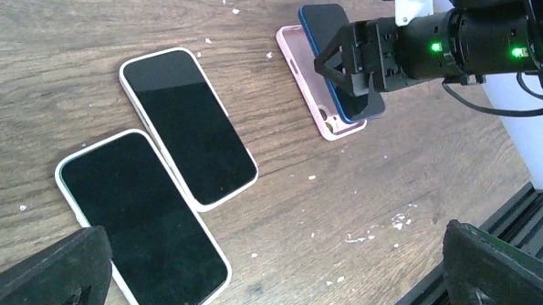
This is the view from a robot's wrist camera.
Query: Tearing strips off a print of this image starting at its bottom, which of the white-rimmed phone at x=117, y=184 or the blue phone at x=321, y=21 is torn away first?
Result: the white-rimmed phone
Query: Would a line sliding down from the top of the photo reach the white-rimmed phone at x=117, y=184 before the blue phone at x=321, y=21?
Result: no
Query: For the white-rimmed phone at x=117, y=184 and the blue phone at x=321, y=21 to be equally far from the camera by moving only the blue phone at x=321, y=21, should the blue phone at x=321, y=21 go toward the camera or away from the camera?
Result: toward the camera
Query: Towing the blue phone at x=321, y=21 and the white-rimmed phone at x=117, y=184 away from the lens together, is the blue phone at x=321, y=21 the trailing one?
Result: no
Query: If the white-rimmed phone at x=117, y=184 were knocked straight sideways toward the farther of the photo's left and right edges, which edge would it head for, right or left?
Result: right
